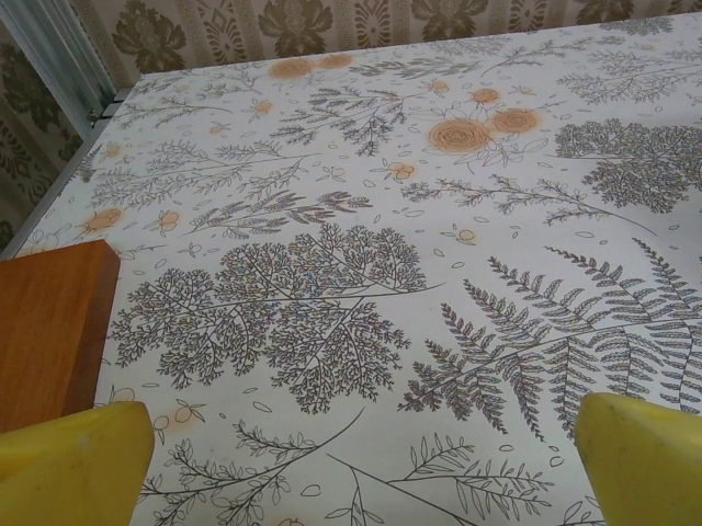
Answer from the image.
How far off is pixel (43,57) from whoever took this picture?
about 0.381 metres

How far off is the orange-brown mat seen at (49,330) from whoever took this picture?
about 0.196 metres

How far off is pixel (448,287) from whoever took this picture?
about 0.204 metres

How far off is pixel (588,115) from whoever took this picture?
about 0.284 metres

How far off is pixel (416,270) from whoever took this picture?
about 0.213 metres

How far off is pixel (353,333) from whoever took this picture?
about 0.193 metres

